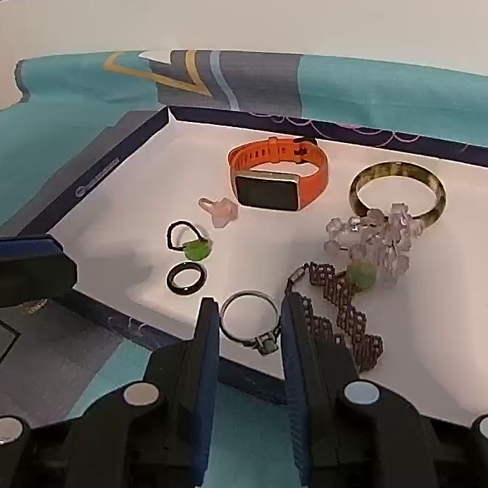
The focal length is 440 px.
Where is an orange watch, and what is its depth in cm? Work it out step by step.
Position in the image: (258, 189)
Edge pixels: (229, 171), (327, 176)
Apparent size = sqrt((327 - 229)^2 + (176 - 171)^2) = 98 px
Actual size: about 6.2 cm
Depth = focal length * actual size / apparent size = 440 * 6.2 / 98 = 27.8 cm
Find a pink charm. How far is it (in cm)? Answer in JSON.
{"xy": [226, 208], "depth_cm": 27.8}
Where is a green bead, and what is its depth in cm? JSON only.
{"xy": [198, 251], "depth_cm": 25.6}
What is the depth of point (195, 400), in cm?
7.8
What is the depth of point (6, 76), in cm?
64.6
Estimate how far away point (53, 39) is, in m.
0.533
